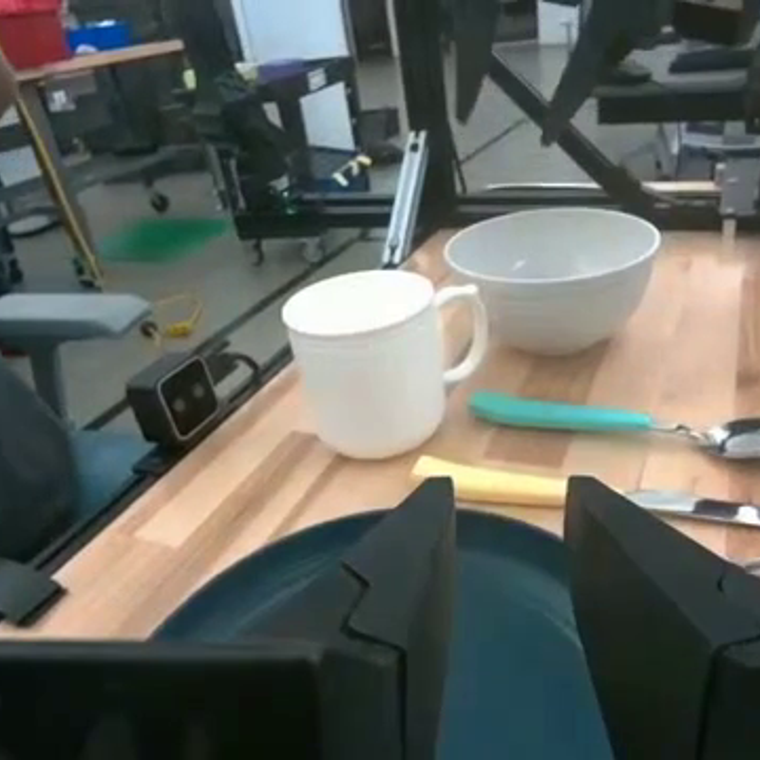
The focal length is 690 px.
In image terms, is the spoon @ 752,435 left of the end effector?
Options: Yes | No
No
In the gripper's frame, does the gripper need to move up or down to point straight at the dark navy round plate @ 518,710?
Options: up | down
down
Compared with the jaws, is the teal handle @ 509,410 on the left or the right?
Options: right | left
right
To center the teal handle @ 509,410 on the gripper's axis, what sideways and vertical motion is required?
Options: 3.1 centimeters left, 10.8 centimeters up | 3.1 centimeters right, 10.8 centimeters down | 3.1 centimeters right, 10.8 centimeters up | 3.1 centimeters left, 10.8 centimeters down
3.1 centimeters right, 10.8 centimeters down
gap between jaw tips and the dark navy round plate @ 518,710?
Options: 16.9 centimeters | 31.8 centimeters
16.9 centimeters
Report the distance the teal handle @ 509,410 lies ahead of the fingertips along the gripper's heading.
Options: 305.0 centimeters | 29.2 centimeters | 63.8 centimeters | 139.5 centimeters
29.2 centimeters
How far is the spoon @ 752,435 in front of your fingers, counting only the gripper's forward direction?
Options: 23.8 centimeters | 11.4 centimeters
23.8 centimeters
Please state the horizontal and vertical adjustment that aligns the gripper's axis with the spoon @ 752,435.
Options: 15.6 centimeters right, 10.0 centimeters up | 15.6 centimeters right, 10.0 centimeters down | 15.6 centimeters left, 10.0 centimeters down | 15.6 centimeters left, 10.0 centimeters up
15.6 centimeters right, 10.0 centimeters down
